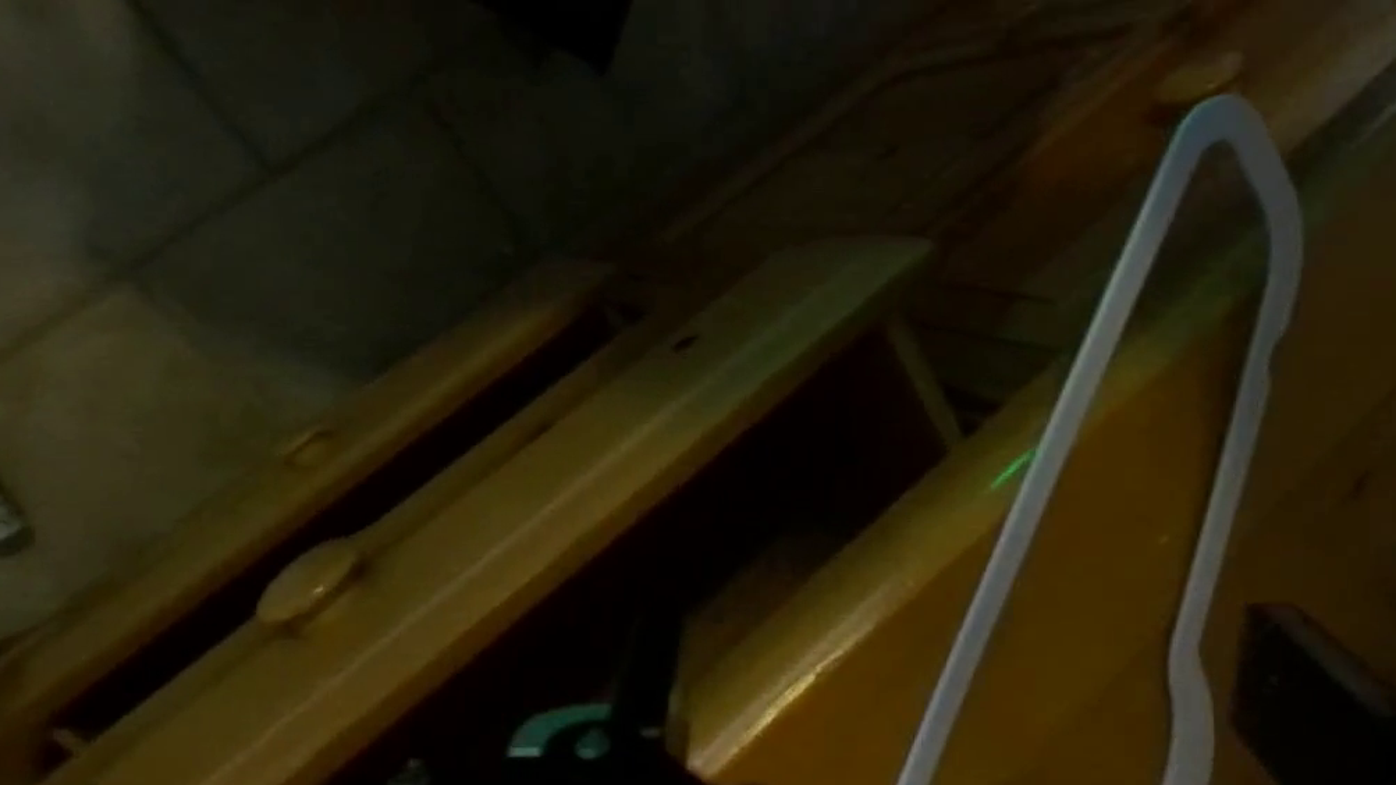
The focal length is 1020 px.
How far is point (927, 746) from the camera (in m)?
0.305
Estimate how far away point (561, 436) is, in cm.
42.1
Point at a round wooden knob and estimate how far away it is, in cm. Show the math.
Pixel: (313, 579)
Edges: (260, 621), (355, 547)
Apparent size = √((355 - 260)² + (621 - 547)²) = 120 px
Actual size ≈ 4.5 cm
Depth = focal length · actual size / apparent size = 1020 · 4.5 / 120 = 38.2 cm
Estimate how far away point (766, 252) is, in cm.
77.5
